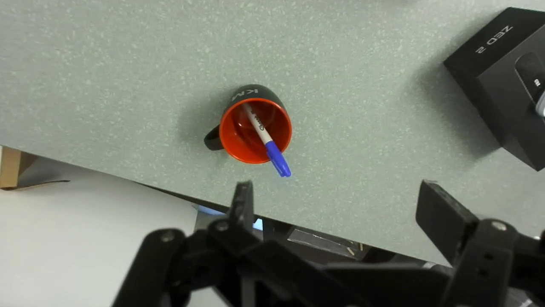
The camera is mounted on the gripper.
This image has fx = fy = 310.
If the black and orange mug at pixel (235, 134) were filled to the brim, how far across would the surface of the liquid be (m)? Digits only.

0.08

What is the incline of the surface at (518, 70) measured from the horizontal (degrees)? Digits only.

1

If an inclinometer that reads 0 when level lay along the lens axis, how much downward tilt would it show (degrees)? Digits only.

60

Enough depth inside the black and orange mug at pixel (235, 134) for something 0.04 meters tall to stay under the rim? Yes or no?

yes

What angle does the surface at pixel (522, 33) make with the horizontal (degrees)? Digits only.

87

